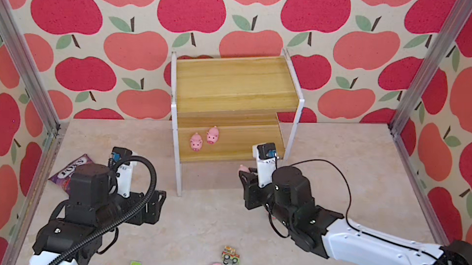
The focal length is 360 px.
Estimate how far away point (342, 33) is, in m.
1.026
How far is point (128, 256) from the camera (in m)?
0.934
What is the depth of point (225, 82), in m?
0.864
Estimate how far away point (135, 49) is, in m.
1.056
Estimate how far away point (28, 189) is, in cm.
112.6
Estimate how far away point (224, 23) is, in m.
1.004
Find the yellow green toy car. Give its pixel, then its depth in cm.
(230, 255), 90.3 cm
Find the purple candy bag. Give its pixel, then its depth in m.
(62, 177), 1.062 m
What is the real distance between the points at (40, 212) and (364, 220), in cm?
91.4
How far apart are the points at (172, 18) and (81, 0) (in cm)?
24.2
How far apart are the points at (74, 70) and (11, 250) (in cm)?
55.6
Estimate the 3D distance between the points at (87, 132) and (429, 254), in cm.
103.4
